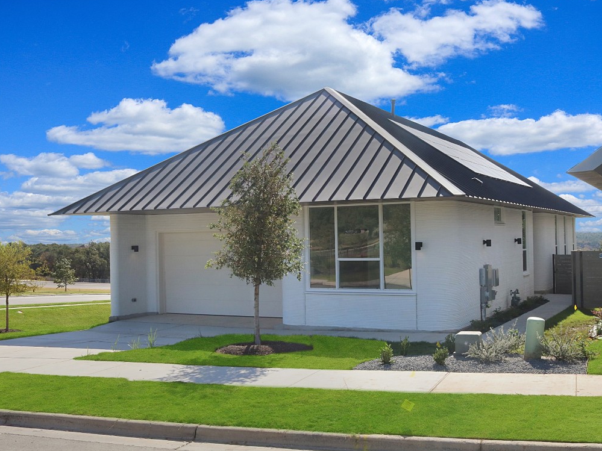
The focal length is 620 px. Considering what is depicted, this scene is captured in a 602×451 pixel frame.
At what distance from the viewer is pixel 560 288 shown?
22.5m

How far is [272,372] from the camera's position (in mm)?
9915

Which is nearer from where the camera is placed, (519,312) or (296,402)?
(296,402)

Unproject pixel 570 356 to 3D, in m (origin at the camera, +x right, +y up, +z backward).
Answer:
(4.28, -2.08, -9.70)

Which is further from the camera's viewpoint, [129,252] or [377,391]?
[129,252]

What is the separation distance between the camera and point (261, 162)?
39.3 ft

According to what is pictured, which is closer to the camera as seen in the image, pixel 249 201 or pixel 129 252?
pixel 249 201

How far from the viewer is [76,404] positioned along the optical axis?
8.40 meters

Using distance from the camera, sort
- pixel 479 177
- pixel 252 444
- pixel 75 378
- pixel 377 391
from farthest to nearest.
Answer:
pixel 479 177
pixel 75 378
pixel 377 391
pixel 252 444

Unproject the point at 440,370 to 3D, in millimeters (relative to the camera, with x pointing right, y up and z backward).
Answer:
(2202, -2287, -9661)

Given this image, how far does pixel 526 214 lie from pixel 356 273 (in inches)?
337

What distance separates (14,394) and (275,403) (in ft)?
13.4

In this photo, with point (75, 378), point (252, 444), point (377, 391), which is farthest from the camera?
point (75, 378)

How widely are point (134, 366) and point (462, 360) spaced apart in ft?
18.5

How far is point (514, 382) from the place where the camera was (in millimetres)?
8562

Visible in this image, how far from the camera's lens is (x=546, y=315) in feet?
53.1

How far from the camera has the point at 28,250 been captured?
17.7m

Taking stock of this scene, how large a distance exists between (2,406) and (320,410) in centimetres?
449

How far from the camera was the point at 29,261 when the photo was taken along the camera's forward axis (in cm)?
1815

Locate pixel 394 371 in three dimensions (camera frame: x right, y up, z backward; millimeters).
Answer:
(1476, -2313, -9704)

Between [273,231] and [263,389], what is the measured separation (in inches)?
146

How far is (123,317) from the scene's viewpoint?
58.3ft

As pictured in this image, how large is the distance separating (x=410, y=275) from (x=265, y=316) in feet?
17.0
